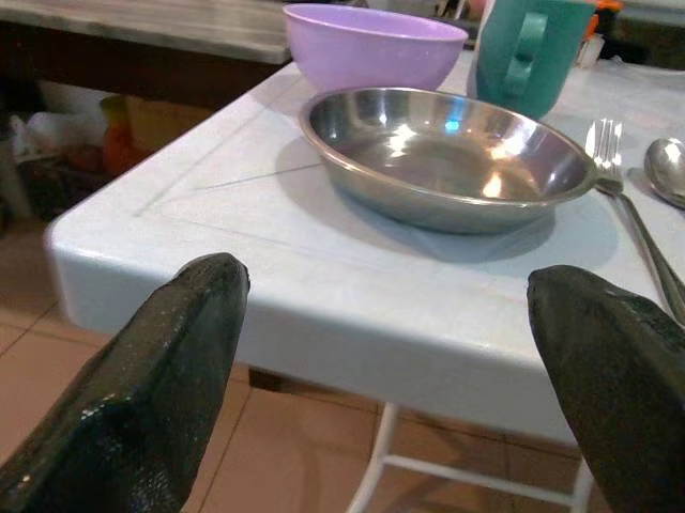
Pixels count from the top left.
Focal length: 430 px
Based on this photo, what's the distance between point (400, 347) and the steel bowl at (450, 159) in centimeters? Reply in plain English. The distance of point (400, 347) from the steel bowl at (450, 159) is about 16.2 cm.
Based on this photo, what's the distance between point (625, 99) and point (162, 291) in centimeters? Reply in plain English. The distance of point (625, 99) from point (162, 291) is about 62.5 cm.
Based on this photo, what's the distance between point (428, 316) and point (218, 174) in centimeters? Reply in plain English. The distance of point (428, 316) from point (218, 174) is about 14.2 cm.
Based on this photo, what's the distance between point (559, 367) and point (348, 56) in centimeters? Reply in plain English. The distance of point (559, 367) from point (348, 56) is about 28.2 cm.
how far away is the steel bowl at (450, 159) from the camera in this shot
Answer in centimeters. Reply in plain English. Seen from the camera, the steel bowl at (450, 159) lies at a depth of 28.4 cm.
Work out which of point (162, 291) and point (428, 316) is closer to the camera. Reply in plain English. From the camera's viewpoint, the closer of point (162, 291) and point (428, 316) is point (162, 291).
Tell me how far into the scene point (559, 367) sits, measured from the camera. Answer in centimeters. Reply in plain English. The photo places point (559, 367) at a depth of 8.9 cm.
